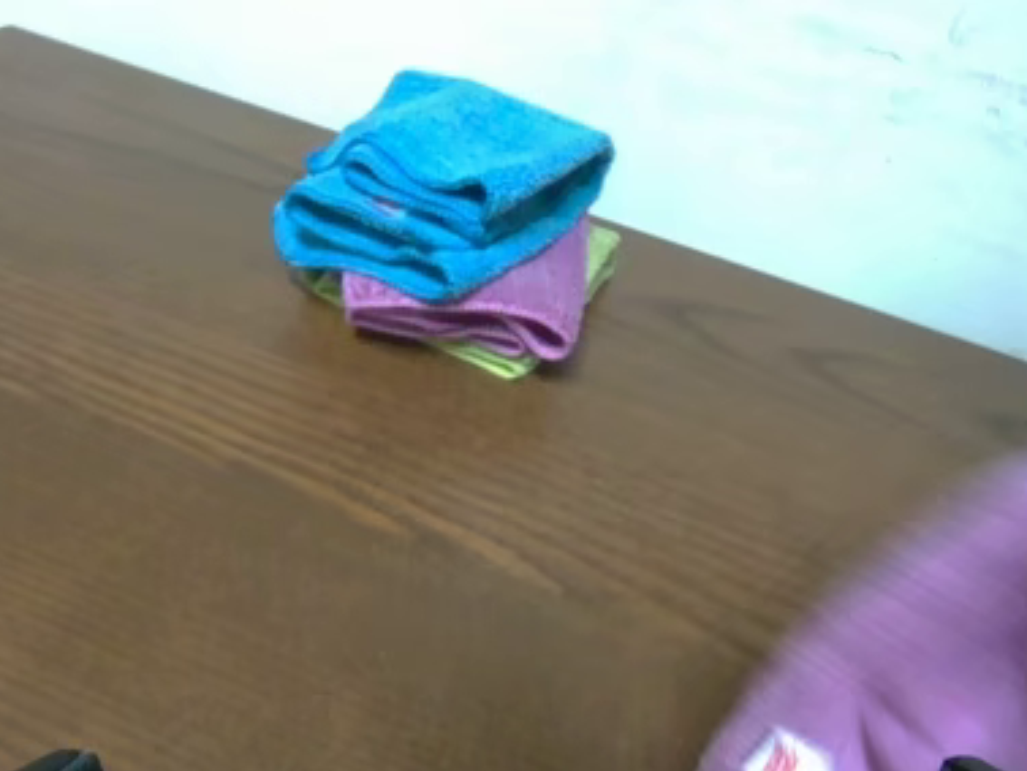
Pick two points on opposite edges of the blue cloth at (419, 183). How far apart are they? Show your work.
True size ≈ 13.0 cm
Opposite edges: (313, 154), (572, 225)
Size in pixels = √((572 - 313)² + (225 - 154)²) = 269 px
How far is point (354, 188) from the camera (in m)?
0.380
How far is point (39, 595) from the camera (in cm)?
27.7
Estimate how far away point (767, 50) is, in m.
0.548
